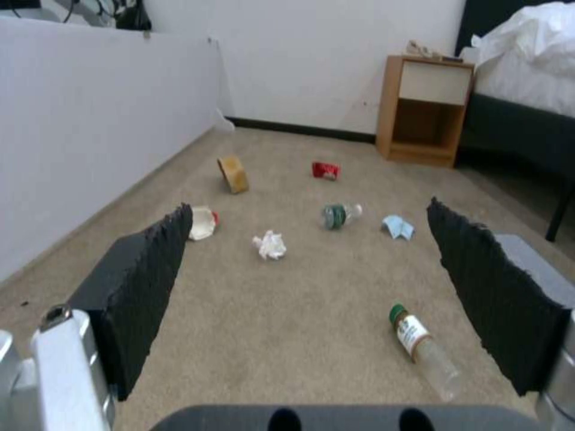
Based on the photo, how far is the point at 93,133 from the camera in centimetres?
84.6

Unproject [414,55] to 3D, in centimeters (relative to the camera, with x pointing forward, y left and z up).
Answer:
(154.6, -66.8, 64.2)

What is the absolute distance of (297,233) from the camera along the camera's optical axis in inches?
37.64

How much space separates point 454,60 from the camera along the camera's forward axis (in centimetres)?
157.4

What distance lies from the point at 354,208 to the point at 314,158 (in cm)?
61.4

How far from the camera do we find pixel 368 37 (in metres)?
1.798

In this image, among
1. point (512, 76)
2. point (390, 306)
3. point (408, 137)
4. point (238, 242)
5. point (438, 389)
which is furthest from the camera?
point (408, 137)

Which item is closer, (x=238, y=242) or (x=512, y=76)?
(x=238, y=242)

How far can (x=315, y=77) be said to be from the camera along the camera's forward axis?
1882 millimetres

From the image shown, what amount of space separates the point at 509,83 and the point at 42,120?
5.728ft

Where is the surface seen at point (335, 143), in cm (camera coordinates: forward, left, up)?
(189.3, -29.9, 35.4)

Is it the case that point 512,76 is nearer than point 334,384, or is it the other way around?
point 334,384

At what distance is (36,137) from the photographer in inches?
26.27

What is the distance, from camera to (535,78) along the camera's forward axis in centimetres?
118.5

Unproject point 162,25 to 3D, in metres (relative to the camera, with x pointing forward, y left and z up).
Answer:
(1.835, 0.817, 0.912)

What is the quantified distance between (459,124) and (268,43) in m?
1.197

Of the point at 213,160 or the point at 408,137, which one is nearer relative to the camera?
the point at 213,160

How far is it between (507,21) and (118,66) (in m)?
2.034

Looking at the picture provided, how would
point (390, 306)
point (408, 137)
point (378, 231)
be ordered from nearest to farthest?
point (390, 306) < point (378, 231) < point (408, 137)

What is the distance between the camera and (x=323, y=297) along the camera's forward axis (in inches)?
28.32

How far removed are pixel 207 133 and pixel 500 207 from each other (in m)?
1.582

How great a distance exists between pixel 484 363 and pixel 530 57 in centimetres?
110.7

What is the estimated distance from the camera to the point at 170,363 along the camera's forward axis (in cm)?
53.7
